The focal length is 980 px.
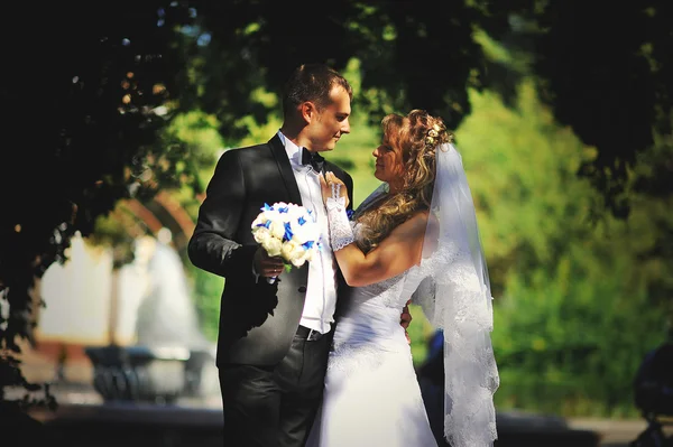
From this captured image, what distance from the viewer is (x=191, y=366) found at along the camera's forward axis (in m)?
16.8

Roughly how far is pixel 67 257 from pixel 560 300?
56.6 ft

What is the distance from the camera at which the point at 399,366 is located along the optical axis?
16.2 ft

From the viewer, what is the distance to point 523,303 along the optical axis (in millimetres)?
22859

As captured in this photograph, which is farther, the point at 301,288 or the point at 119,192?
the point at 119,192

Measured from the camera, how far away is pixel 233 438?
14.3 ft

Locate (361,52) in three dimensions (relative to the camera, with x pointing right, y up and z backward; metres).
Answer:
(0.23, 1.56, -8.89)

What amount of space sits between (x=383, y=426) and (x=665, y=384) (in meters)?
5.58

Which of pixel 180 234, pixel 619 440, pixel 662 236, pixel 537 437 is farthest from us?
pixel 180 234

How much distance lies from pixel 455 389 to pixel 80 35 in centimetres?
340

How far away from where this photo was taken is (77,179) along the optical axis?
670 cm

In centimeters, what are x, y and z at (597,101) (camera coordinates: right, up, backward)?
(218, 102, -817)

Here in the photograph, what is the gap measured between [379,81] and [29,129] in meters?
3.60

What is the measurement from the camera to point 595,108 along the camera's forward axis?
8195 mm

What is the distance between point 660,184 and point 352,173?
34.5ft

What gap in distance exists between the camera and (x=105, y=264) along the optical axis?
1356 inches

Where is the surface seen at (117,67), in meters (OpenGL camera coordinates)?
(-1.50, 1.06, -6.68)

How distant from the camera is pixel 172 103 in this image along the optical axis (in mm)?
8578

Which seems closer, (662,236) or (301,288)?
(301,288)

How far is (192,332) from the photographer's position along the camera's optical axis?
23.8m

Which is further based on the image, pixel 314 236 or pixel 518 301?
pixel 518 301

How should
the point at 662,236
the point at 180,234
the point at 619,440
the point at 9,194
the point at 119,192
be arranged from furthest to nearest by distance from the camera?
the point at 180,234, the point at 662,236, the point at 619,440, the point at 119,192, the point at 9,194

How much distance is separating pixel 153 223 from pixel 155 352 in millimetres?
10557
